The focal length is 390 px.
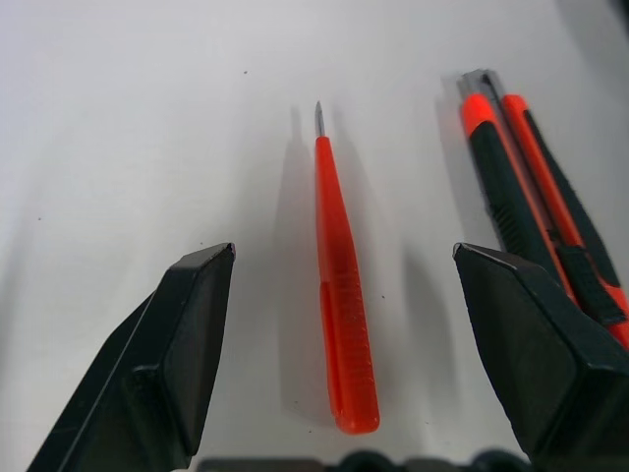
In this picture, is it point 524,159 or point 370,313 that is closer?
point 370,313

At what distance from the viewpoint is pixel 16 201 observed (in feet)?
0.43

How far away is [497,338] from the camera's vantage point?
0.266ft

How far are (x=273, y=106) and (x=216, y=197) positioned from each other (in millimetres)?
47

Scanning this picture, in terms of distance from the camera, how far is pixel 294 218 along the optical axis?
13.9cm

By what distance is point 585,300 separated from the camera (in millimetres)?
127

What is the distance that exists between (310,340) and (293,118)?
0.09 m

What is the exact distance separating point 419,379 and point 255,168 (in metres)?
0.09

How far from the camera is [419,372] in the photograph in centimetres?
12.1

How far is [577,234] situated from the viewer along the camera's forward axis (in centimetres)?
13.9

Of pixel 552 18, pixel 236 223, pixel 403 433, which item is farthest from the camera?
pixel 552 18

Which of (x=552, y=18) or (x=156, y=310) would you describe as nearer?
(x=156, y=310)

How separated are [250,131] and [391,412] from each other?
0.367 ft

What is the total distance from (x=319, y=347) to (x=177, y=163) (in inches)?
3.30

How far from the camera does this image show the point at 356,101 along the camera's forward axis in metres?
0.17

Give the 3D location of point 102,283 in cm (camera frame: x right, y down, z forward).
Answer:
(-6.8, 1.4, 12.3)

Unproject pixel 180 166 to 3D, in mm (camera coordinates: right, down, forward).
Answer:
(-50, -26, 143)

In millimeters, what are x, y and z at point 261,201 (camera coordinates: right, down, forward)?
(-19, -13, 141)

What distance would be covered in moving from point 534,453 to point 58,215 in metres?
0.15

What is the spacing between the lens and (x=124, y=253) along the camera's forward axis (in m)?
0.13

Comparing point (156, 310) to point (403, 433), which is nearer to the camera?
point (156, 310)

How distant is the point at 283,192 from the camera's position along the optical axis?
0.469ft

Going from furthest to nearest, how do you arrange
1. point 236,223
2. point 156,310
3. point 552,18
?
point 552,18
point 236,223
point 156,310
